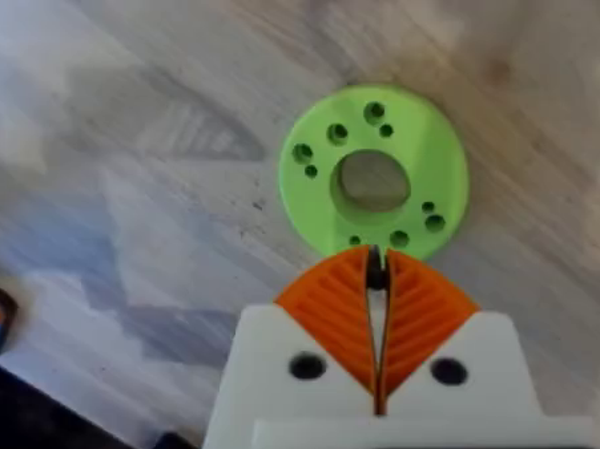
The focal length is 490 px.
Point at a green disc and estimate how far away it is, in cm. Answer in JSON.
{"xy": [374, 117], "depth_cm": 21.8}
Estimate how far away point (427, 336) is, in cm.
14.5
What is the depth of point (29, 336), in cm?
34.1
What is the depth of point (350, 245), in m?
0.243
